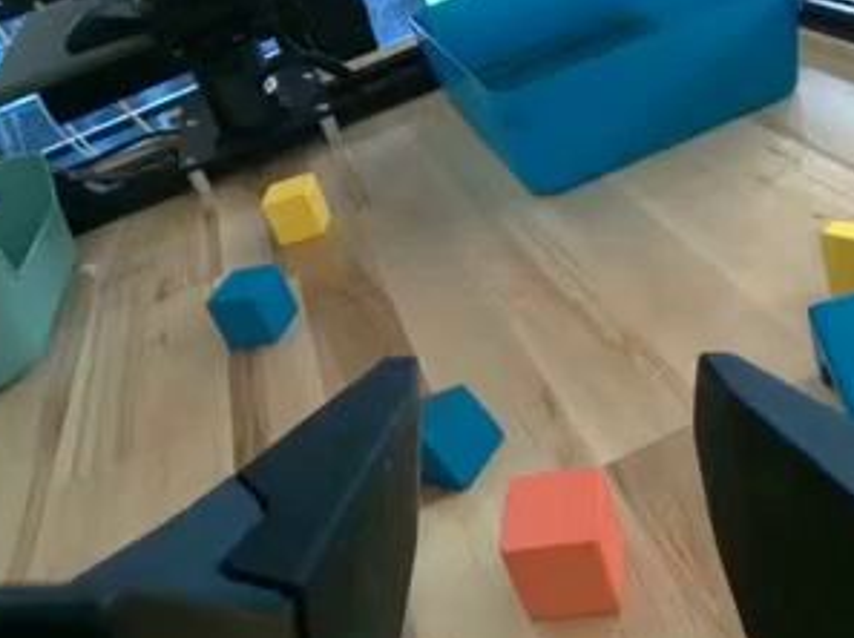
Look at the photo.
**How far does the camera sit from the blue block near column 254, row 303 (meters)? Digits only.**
0.459

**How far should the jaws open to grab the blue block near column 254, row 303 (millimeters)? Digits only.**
39

